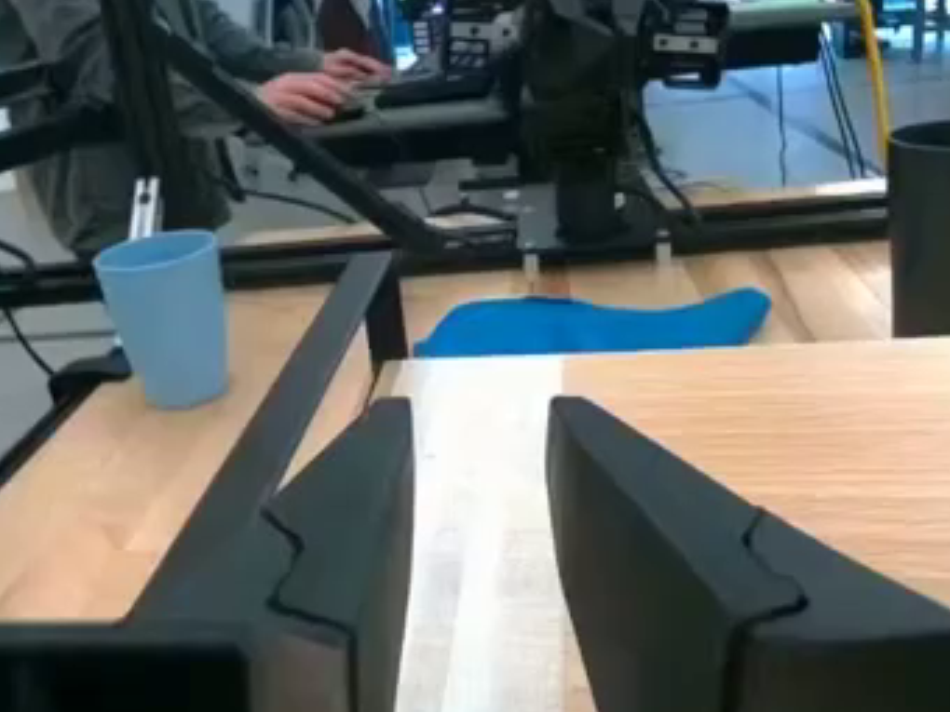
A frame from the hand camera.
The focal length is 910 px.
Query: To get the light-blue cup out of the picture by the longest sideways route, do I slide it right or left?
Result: right
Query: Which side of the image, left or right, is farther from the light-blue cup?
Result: right
